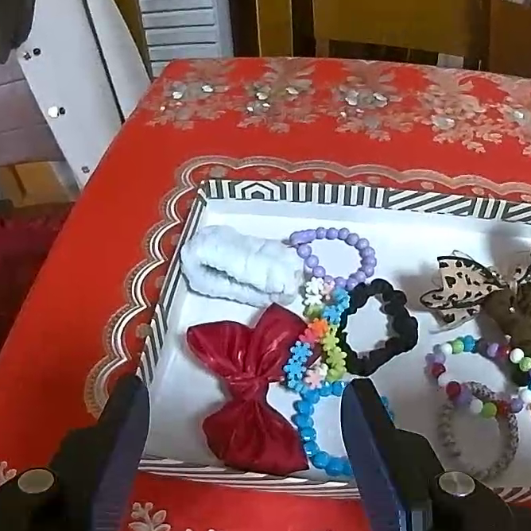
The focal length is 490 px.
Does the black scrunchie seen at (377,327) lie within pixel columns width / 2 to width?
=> yes
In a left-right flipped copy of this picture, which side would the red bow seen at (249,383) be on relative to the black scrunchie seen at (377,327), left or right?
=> right
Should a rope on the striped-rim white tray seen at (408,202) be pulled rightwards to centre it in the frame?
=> no
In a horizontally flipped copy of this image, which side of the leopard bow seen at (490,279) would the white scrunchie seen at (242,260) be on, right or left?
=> right
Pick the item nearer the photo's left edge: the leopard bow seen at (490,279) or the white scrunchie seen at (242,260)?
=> the white scrunchie
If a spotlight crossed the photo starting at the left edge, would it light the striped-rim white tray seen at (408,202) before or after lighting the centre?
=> after
